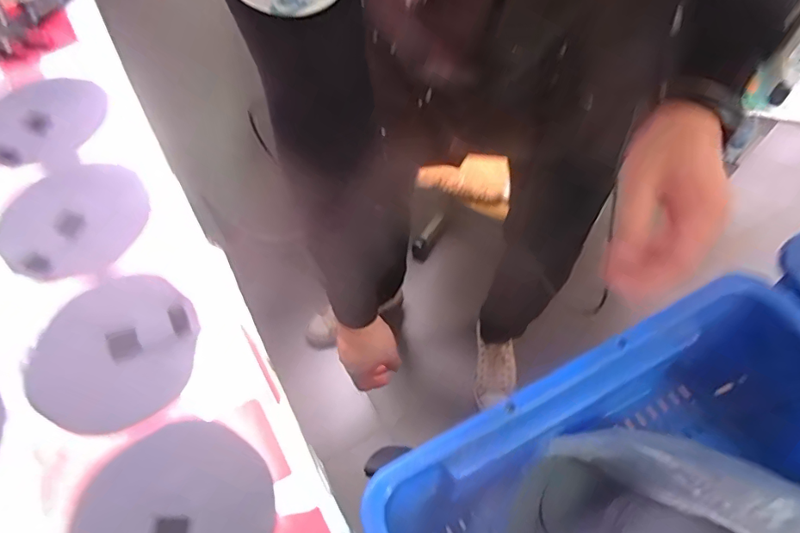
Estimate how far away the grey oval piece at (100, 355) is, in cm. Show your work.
Edges: (27, 357), (194, 357)
Physical size ≈ 14.4 cm
Apparent size = 194 − 27 = 167 px
Focal length ≈ 490 px
Distance = focal length × physical size ÷ apparent size = 490 × 14.4 ÷ 167 = 42.3 cm
